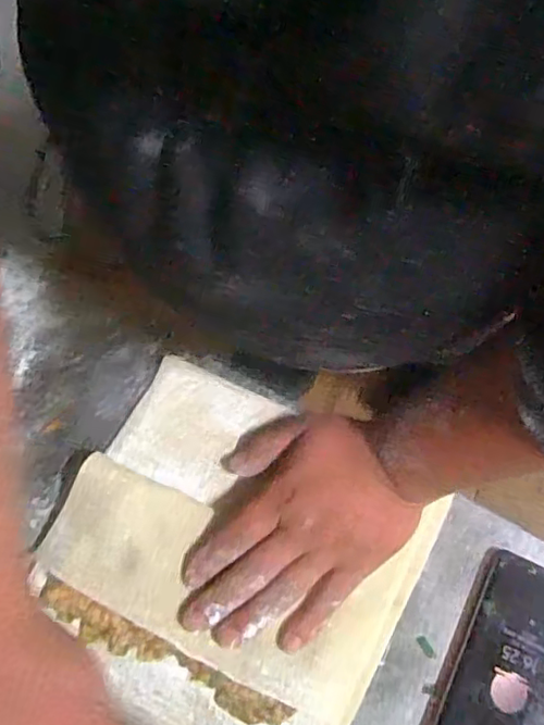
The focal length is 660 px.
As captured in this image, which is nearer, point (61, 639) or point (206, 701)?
point (61, 639)

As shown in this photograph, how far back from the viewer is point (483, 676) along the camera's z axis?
43.3cm

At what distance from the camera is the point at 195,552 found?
464 millimetres

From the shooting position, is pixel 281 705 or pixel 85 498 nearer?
pixel 281 705

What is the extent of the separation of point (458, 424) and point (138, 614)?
0.801 feet

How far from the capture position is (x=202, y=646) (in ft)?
1.446

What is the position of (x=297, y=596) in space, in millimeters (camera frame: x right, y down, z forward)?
(19, 151, 435)

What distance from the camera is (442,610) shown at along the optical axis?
454mm

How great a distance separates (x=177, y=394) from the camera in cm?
52.5

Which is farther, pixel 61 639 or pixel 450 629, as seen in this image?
pixel 450 629

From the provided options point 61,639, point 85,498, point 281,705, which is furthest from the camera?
point 85,498

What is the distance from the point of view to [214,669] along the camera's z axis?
43.6cm

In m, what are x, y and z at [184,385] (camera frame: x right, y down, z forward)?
(-0.065, 0.018, 0.527)

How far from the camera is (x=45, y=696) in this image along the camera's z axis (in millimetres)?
283

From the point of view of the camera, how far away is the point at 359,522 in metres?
0.443

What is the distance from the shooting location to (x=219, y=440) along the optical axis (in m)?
0.505

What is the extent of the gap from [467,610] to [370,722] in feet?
0.310

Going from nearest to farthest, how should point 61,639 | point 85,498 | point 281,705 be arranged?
point 61,639 → point 281,705 → point 85,498

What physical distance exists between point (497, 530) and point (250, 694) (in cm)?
19.7

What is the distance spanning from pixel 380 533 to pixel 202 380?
18.0 centimetres

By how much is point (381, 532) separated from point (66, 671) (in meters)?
0.221

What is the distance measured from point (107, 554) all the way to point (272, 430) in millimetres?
136

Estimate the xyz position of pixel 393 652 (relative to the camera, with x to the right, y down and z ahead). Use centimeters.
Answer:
(8.4, 19.6, 45.1)
